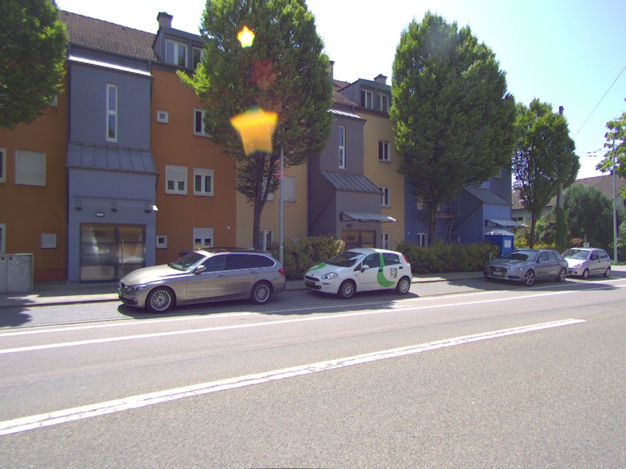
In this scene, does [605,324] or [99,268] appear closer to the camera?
[605,324]

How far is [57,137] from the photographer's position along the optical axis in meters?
14.8

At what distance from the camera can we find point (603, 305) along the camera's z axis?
9.23 meters

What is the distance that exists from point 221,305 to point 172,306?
4.16 ft

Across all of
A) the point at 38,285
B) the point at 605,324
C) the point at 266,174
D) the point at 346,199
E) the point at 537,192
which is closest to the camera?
the point at 605,324

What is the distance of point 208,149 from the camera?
1806 cm

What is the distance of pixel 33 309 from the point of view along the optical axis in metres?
8.59

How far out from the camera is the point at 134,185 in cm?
1392

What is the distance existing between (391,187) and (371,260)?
12.3 metres

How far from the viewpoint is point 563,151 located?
26.3m

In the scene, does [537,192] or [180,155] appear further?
[537,192]

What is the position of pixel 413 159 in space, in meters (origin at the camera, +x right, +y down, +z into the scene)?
(5.29, -3.83, 20.74)

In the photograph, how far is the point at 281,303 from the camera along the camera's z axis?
35.4 ft

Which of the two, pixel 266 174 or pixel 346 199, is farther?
pixel 346 199

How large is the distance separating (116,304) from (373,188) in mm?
13932

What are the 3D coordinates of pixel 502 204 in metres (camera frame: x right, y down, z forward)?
(12.42, -1.91, 26.10)

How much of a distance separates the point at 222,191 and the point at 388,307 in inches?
450

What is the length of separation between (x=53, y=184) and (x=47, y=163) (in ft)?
2.61

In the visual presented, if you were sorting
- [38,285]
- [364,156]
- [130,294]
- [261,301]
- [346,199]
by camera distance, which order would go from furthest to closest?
[364,156] → [346,199] → [38,285] → [261,301] → [130,294]

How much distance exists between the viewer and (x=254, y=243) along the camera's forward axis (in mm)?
16471

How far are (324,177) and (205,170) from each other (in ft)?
19.2

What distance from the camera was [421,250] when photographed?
19.6 meters

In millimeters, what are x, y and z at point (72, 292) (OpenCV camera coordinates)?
(-6739, 1581, 10441)
